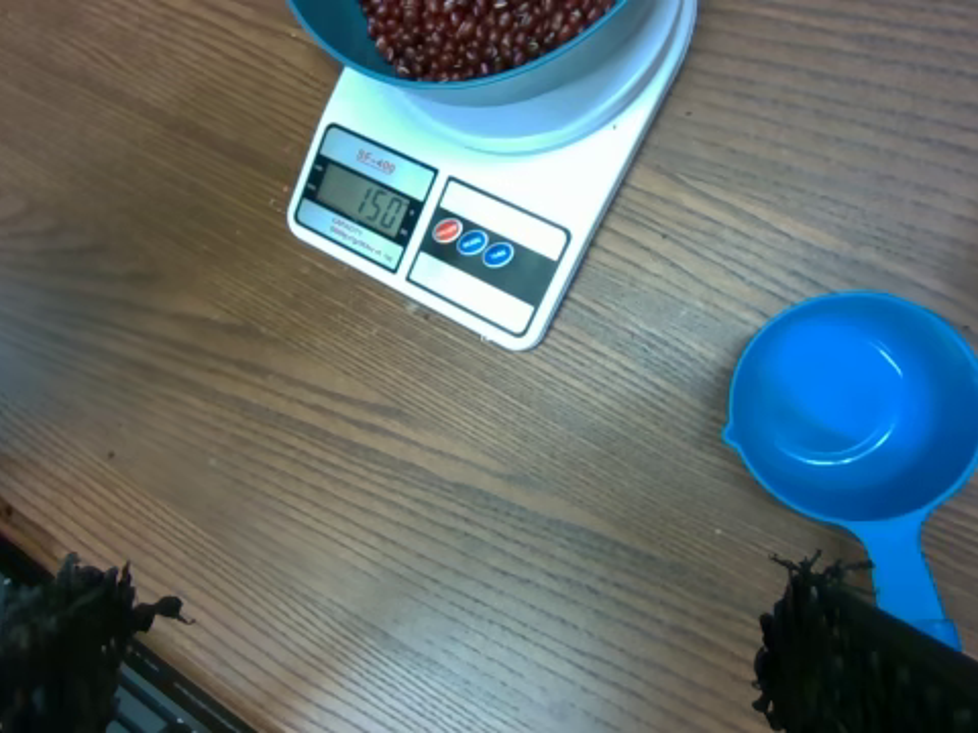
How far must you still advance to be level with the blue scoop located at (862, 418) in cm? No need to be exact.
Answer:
about 18 cm
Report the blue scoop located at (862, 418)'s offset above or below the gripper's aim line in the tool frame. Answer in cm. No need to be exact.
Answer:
down by 7 cm
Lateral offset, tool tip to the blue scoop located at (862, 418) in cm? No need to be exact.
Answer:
right by 17 cm
